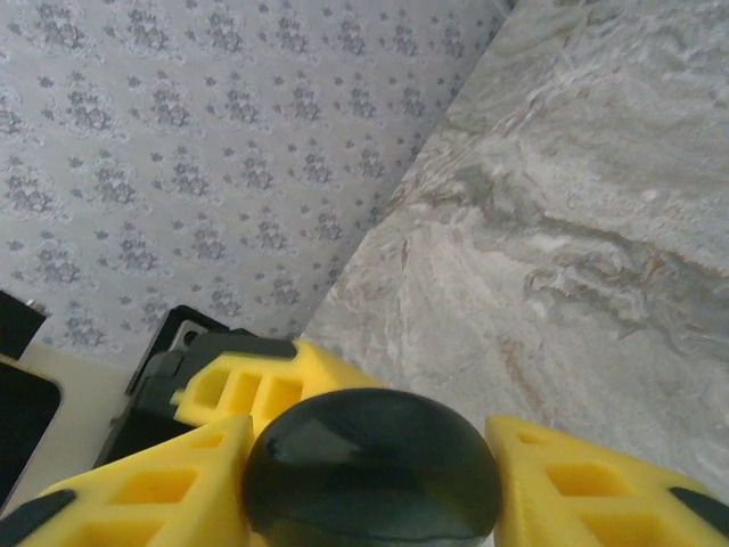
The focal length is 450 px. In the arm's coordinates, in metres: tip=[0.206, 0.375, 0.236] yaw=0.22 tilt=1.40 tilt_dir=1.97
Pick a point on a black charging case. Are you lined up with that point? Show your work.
Black charging case: pixel (370, 462)
Where the gripper would land if lowered straight down: (371, 442)
Offset right in the picture ≈ 0.014 m
Offset up in the picture ≈ -0.014 m
Picture right, in the arm's axes = (cos(yaw), sin(yaw)) = (cos(0.22), sin(0.22)) = (0.976, 0.218)
Picture up, in the arm's axes = (-sin(yaw), cos(yaw)) = (-0.218, 0.976)
Move = offset right * picture right + offset up * picture up = 0.014 * (0.976, 0.218) + (-0.014) * (-0.218, 0.976) = (0.017, -0.011) m
New position = tip + move = (0.206, 0.375) + (0.017, -0.011) = (0.223, 0.364) m
Length of the move = sqrt(0.017^2 + (-0.011)^2) = 0.02025 m
Lined up (within 0.02 m)? 0.02025 >= 0.02, so no
